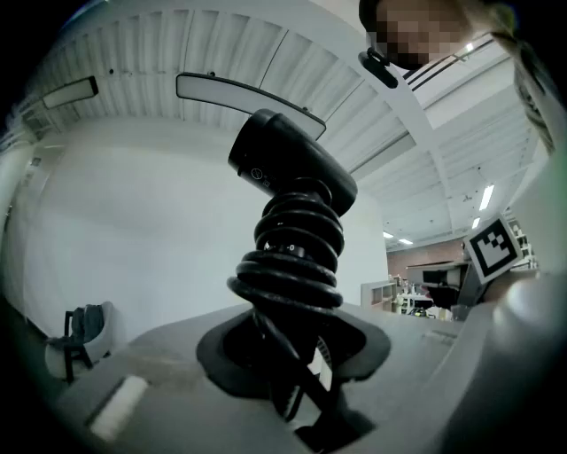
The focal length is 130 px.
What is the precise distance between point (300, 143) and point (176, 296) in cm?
105.5

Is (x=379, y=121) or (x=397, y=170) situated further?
(x=397, y=170)

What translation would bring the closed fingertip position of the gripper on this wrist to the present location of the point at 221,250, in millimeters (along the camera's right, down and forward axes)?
(-472, 96, 788)

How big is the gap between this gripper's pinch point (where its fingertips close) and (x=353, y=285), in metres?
1.657

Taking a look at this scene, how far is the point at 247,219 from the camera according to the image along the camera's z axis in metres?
1.045

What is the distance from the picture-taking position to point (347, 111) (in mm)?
882

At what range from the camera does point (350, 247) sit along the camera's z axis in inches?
60.68

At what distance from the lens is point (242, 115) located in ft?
3.430

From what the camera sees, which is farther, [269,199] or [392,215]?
[392,215]

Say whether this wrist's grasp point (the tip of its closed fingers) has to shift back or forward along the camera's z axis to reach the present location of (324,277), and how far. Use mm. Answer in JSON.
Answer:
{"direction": "back", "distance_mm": 29}

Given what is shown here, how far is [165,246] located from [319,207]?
104.8cm

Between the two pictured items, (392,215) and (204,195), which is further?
(392,215)

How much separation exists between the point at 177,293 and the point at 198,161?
1033 mm

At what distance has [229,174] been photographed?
105.7 cm

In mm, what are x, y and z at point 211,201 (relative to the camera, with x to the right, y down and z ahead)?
(-578, -215, 935)

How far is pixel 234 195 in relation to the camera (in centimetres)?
103.6

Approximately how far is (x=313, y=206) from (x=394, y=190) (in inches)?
94.16

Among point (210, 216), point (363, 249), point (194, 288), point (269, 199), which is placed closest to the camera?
point (194, 288)

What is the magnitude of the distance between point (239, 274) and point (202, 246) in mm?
943

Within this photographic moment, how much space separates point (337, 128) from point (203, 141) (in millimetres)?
1280

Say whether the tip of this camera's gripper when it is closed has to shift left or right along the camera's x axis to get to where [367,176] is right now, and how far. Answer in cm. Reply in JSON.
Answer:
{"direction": "right", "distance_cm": 107.0}

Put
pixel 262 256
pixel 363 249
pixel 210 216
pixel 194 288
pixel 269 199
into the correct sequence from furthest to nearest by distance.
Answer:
pixel 363 249 → pixel 269 199 → pixel 210 216 → pixel 194 288 → pixel 262 256

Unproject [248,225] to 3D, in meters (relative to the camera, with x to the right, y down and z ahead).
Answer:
(-0.303, -0.032, 1.038)

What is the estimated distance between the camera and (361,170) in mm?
1443

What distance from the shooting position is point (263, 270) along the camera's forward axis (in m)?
0.075

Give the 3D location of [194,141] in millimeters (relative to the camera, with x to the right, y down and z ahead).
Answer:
(-849, -815, 955)

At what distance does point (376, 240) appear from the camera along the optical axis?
75.06 inches
